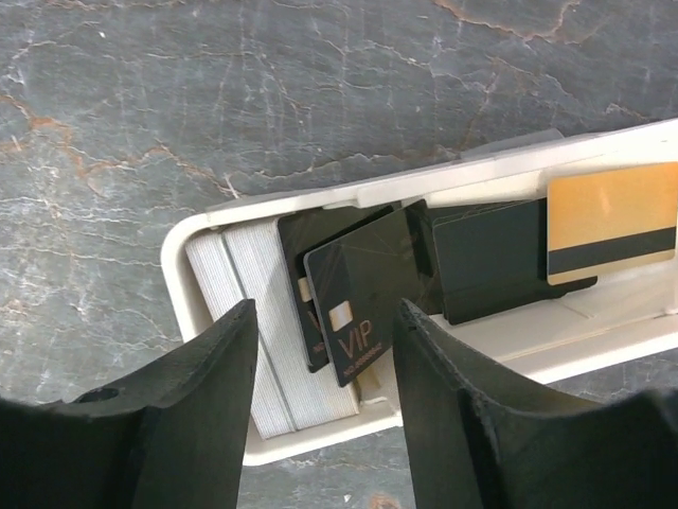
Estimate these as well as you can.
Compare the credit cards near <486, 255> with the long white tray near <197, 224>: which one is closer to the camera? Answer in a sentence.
Between the credit cards near <486, 255> and the long white tray near <197, 224>, the one closer to the camera is the long white tray.

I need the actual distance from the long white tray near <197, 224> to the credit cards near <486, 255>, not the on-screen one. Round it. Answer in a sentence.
The long white tray near <197, 224> and the credit cards near <486, 255> are 6 inches apart.

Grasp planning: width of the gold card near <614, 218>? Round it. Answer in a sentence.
The real width of the gold card near <614, 218> is roughly 2 inches.

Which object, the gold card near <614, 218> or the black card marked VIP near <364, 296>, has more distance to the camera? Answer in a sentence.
Between the black card marked VIP near <364, 296> and the gold card near <614, 218>, the one that lies farther from the camera is the gold card.

